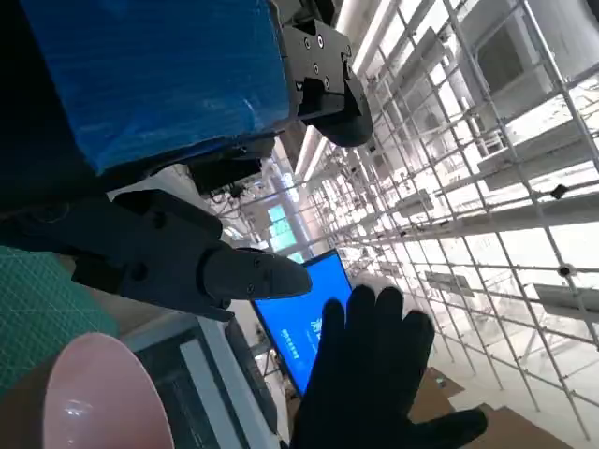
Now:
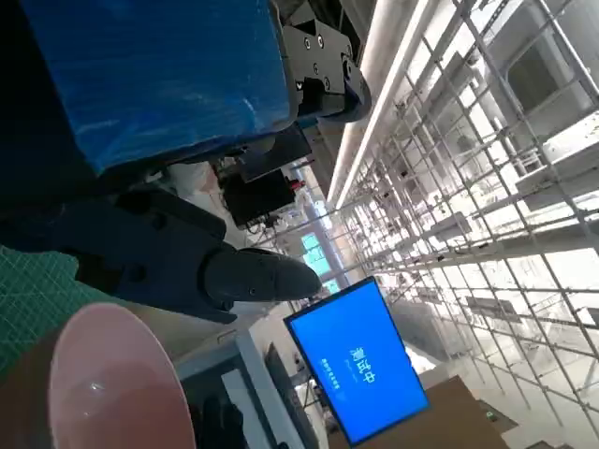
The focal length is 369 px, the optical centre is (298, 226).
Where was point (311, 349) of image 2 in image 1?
[272, 321]
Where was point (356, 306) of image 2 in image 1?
[318, 278]
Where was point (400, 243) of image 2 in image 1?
[365, 218]
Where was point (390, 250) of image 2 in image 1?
[355, 224]
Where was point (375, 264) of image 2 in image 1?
[340, 238]
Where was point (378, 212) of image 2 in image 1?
[345, 187]
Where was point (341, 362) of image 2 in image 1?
[301, 333]
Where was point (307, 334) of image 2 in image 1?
[268, 305]
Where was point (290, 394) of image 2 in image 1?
[250, 364]
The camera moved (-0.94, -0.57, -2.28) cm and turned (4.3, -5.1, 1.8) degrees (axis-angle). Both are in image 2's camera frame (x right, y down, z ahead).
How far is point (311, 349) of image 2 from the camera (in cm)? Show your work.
Match in image 1: (272, 321)
Lens distortion: small
Without the rotation = (272, 321) rotated by (-4.3, 5.1, -1.8) degrees = (308, 351)
Disparity in x = 308 - 311 = -3 px, too small to triangulate
Depth by eye ≈ 118.0 cm
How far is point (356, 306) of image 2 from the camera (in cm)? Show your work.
Match in image 1: (318, 278)
Lens distortion: small
Without the rotation = (318, 278) rotated by (-4.3, 5.1, -1.8) degrees = (354, 306)
Disparity in x = 354 - 356 = -2 px, too small to triangulate
Depth by eye ≈ 120.7 cm
